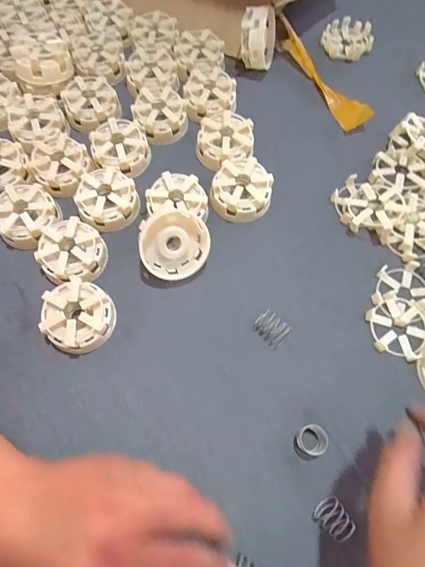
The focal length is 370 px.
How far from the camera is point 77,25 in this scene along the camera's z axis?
1.578 feet

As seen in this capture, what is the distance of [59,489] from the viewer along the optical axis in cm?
23.3

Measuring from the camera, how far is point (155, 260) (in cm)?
36.1

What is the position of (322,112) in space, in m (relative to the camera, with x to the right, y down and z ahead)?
(0.137, -0.214, 0.466)

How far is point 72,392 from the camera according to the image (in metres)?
0.332

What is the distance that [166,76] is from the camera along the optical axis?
45.3cm

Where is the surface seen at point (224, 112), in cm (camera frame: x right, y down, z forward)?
(1.3, -20.0, 42.9)

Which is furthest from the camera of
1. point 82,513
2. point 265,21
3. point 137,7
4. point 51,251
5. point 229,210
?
point 137,7

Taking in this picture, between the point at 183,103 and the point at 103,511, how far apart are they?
413 millimetres

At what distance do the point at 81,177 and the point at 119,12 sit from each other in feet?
0.928

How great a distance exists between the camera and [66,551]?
0.698ft

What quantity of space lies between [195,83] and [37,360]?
362mm

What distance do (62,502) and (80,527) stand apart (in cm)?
1.9

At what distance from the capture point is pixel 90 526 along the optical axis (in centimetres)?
22.2

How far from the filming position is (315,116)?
1.533ft

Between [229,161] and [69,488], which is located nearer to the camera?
[69,488]

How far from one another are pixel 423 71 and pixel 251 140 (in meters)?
0.264

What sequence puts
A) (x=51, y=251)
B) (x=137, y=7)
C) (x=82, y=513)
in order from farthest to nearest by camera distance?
(x=137, y=7) > (x=51, y=251) > (x=82, y=513)

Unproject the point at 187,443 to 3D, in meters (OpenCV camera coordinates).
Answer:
(-0.024, 0.147, 0.340)

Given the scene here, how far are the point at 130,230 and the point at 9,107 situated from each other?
212 millimetres

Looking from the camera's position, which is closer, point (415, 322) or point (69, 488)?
point (69, 488)

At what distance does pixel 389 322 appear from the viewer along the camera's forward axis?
1.210 feet

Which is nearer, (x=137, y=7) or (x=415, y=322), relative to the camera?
(x=415, y=322)
